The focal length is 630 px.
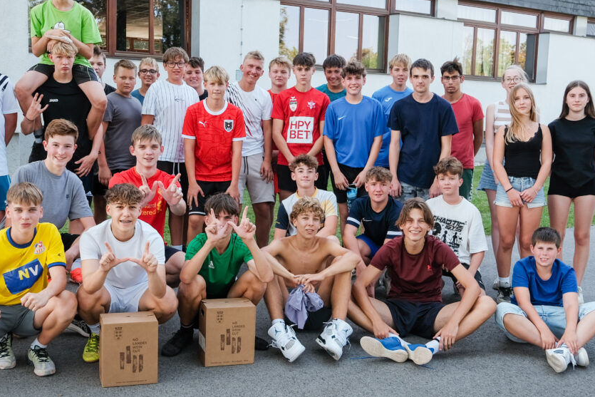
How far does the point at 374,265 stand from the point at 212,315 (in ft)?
4.44

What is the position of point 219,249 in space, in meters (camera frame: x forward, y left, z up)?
(4.63, 0.58, -0.37)

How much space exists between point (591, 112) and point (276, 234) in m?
3.14

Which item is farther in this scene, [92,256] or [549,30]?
[549,30]

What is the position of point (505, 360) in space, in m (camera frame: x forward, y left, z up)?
(4.55, -1.46, -1.14)

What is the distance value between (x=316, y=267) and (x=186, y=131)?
75.8 inches

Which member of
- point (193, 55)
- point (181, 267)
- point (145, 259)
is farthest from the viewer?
point (193, 55)

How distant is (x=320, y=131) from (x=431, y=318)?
2.61m

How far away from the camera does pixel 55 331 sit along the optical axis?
403cm

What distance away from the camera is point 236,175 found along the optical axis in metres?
5.94

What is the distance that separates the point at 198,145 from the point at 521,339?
10.7ft

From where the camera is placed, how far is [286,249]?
195 inches

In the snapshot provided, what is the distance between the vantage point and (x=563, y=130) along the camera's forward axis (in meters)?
5.87

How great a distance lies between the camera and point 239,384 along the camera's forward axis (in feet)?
13.0

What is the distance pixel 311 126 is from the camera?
6.64 meters

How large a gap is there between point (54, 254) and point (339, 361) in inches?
81.1

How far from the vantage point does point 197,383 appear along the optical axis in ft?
13.0

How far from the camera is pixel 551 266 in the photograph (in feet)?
15.9

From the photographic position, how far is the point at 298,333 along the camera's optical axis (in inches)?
198

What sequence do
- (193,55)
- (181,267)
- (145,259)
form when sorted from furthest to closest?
(193,55) > (181,267) > (145,259)

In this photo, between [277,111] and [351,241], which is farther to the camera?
[277,111]

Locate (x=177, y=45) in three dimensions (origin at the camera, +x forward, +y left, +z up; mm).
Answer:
(13114, 2514, 3213)

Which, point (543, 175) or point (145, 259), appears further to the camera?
point (543, 175)
